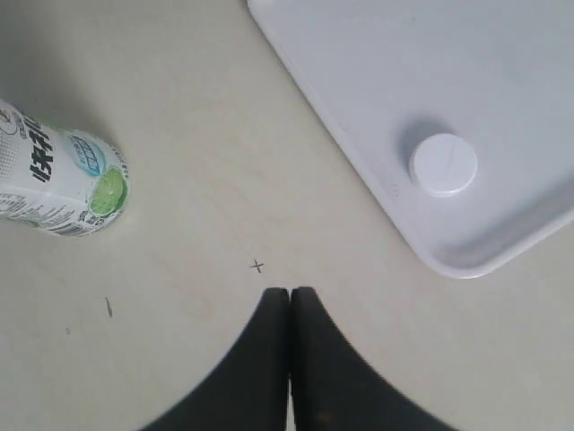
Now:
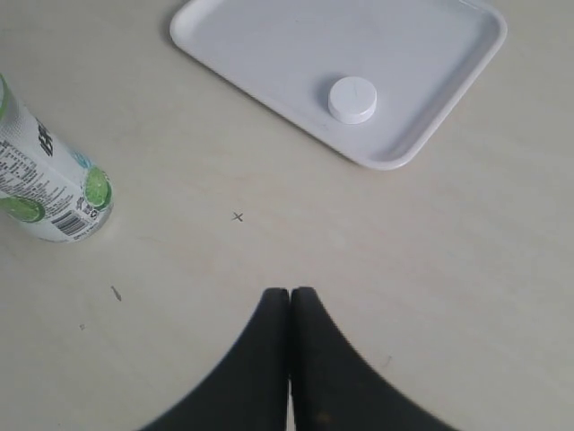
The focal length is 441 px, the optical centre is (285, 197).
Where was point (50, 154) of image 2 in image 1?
[46, 179]
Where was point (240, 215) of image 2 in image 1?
[260, 265]
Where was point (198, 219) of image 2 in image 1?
[214, 254]
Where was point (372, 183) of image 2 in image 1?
[425, 285]
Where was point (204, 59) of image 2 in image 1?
[276, 45]
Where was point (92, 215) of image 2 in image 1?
[98, 223]
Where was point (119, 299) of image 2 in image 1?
[110, 314]
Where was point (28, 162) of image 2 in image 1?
[13, 197]
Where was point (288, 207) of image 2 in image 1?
[317, 277]
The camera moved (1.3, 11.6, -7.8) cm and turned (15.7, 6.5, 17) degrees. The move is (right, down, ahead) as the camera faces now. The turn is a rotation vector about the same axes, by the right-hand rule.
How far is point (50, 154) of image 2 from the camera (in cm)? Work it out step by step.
In image 1: (46, 179)
Lens distortion: small
Corrected for the turn = (46, 179) rotated by (-15.7, -6.5, -17) degrees = (-13, 393)
Shift in y = 393 - 154 = 239 px
Pixels from centre = 393 - 197 = 196 px
Depth = (focal length · move down - pixels from centre · move ahead) / shift = (441 · 11.6 - 196 · (-7.8)) / 239 = (5115.6 - (-1528.8)) / 239 = 6644.4 / 239 = 27.8 cm
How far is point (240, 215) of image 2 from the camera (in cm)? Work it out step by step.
In image 1: (260, 265)
Lens distortion: small
Corrected for the turn = (260, 265) rotated by (-15.7, -6.5, -17) degrees = (248, 410)
Shift in y = 410 - 215 = 195 px
Pixels from centre = 410 - 197 = 213 px
Depth = (focal length · move down - pixels from centre · move ahead) / shift = (441 · 11.6 - 213 · (-7.8)) / 195 = (5115.6 - (-1661.4)) / 195 = 6777 / 195 = 34.8 cm
